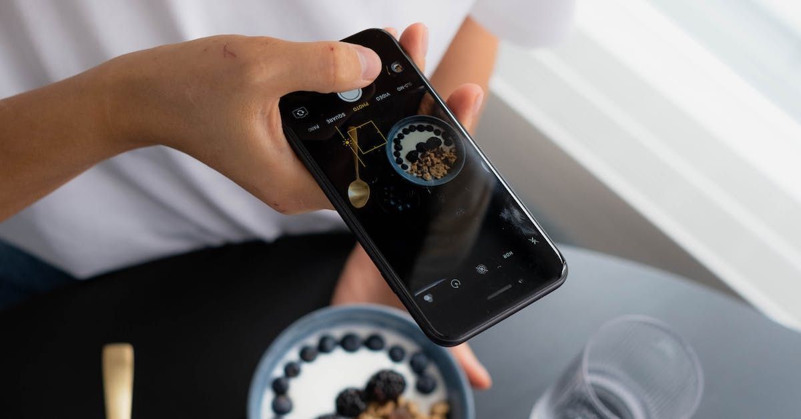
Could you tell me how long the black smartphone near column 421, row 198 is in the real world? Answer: 13.8 cm.
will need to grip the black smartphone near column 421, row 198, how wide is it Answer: About 7.5 cm.
